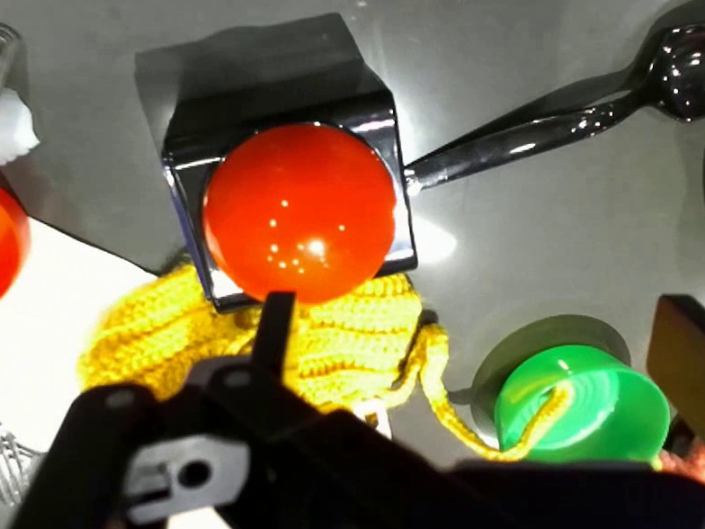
Depth reading at the yellow cloth at x=357, y=331, in cm?
Approx. 42.1 centimetres.
Need depth of the black spoon at x=555, y=132 from the camera. Answer in cm.
Approx. 38.1 centimetres.
From the camera, how far is the red button at x=301, y=209, in cm?
Approx. 28.5 centimetres.
What's the depth to pixel x=604, y=193, in cm?
Approx. 42.2 centimetres.
What's the depth to pixel x=675, y=200, in cm?
Approx. 43.1 centimetres.
